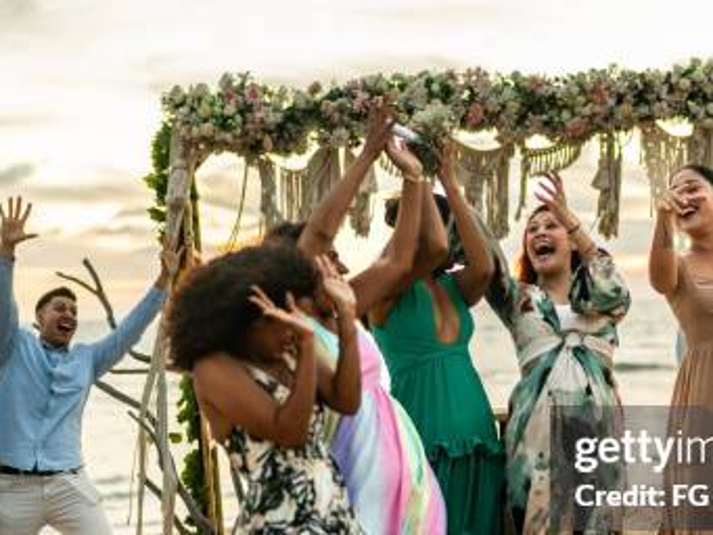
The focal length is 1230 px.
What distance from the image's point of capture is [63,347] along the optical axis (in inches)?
265

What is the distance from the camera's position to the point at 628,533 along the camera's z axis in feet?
34.8

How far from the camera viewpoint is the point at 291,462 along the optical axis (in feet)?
11.9

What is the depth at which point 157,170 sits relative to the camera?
25.5 feet

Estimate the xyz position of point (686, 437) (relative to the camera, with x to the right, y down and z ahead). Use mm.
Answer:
(1429, 736, 5223)

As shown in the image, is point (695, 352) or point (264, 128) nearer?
point (695, 352)

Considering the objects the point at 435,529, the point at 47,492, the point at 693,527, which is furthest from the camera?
the point at 47,492

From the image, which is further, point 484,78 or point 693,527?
point 484,78

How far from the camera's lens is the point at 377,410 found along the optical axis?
13.3 feet

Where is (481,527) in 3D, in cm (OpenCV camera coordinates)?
(48, 100, 466)

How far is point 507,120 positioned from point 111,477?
16.6 metres

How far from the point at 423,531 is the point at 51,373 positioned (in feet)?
10.3

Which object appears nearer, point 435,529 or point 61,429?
point 435,529

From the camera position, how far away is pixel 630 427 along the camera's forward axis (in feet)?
17.6

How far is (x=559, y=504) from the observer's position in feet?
15.2

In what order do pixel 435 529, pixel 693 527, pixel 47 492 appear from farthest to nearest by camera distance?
pixel 47 492 → pixel 693 527 → pixel 435 529

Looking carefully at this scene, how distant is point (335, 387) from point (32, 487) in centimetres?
332

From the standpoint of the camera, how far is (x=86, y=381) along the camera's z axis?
6.66 metres

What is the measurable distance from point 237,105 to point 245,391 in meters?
3.97

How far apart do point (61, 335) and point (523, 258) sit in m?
2.79

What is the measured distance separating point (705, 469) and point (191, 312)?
2.52 meters

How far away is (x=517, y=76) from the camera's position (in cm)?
718

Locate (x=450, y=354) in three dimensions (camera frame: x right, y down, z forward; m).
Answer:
(0.36, 0.33, 4.71)
